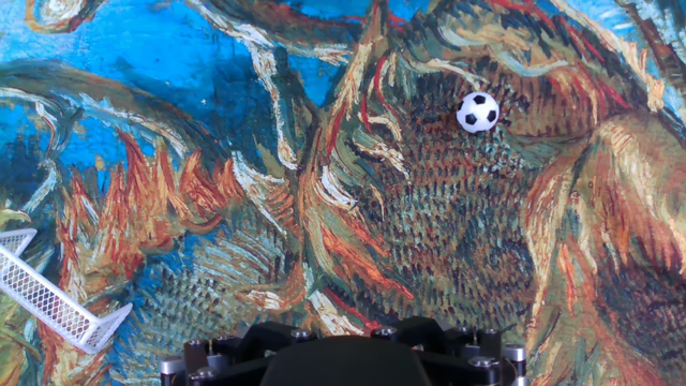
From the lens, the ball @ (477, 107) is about 419 millimeters away.
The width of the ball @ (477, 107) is 35 millimeters.
